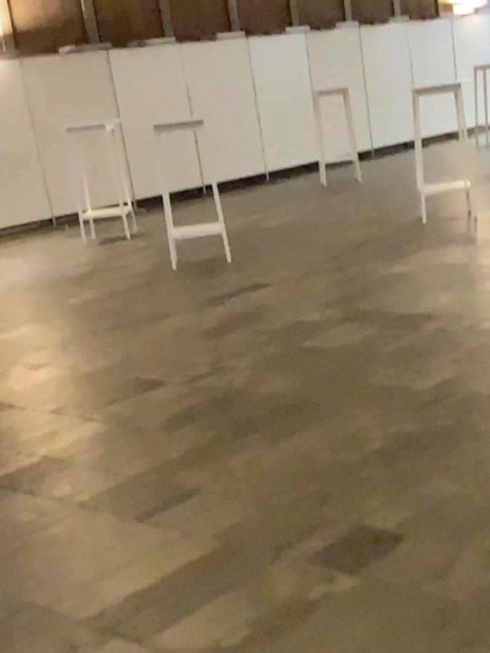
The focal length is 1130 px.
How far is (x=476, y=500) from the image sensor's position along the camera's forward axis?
3763mm

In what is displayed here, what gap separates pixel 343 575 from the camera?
335cm

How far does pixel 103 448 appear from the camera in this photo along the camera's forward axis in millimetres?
4684

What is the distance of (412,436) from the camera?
4.39m

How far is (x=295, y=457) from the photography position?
4330 millimetres

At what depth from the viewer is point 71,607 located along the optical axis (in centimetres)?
347
